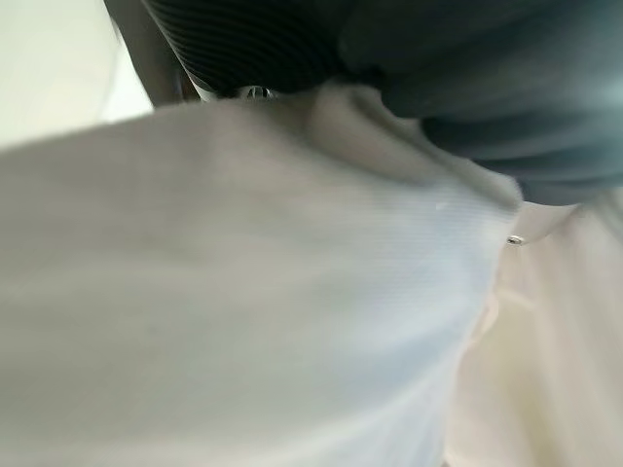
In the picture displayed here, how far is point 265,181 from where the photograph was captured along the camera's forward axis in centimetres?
8.0

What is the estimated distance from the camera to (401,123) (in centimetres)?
7.0

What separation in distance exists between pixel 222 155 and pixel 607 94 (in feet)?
0.254

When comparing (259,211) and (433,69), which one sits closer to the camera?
(433,69)

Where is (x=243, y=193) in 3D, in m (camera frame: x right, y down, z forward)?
(-0.020, -0.016, 0.081)

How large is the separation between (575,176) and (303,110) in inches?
2.42

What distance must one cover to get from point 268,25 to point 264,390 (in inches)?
3.84

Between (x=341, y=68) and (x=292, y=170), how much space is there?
0.026 metres

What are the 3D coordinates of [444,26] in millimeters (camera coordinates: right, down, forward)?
(22, -40, 54)

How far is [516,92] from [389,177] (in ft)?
0.105

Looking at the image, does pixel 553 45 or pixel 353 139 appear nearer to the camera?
pixel 553 45

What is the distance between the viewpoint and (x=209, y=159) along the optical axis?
0.080m

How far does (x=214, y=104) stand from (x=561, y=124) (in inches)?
2.86

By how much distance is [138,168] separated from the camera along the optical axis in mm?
87

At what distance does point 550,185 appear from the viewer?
0.077 metres

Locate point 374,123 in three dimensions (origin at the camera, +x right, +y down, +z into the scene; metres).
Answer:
(0.013, -0.030, 0.070)

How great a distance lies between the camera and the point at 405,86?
0.057 m

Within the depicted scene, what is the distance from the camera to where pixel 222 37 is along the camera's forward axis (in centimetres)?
6.0

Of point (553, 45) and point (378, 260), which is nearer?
point (553, 45)

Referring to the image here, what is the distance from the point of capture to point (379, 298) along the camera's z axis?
0.294ft

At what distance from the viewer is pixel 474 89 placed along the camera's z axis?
0.171 ft
